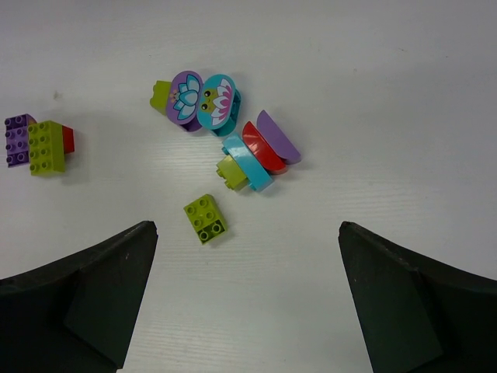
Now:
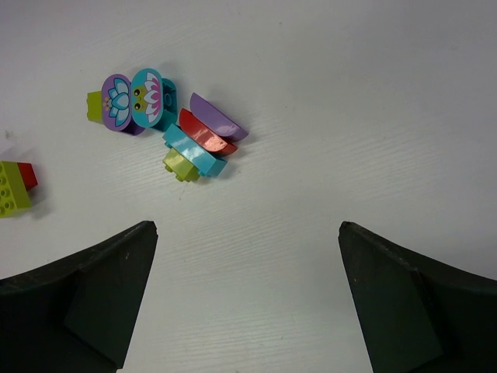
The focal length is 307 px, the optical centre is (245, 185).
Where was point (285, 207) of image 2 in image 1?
[319, 237]
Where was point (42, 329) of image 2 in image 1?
on the gripper
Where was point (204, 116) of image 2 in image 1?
[268, 133]
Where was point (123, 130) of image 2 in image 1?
[182, 124]
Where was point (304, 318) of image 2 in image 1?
[311, 347]
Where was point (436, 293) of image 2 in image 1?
on the gripper
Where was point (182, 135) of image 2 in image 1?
[242, 146]
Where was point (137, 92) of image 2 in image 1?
[207, 93]
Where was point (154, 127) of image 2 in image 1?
[214, 130]
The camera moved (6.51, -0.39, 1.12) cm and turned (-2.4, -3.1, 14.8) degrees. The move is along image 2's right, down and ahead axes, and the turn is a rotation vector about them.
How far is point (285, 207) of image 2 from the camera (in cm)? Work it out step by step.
Same point in image 1: (319, 237)
Lens distortion: small
Corrected for the turn = (319, 237) rotated by (2.4, 3.1, -14.8) degrees = (346, 202)
Parallax in x = 346 − 285 = 61 px
Pixels from centre = 346 − 245 = 101 px
Depth = (focal length × move right − pixels from centre × move ahead) / parallax = (307 × 6.51 − 101 × 1.12) / 61 = (1998.57 − 113.12) / 61 = 1885.45 / 61 = 30.9 cm
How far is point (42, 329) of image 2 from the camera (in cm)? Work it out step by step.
Same point in image 1: it moves with the camera, so can't triangulate
Depth ≈ 7.0 cm
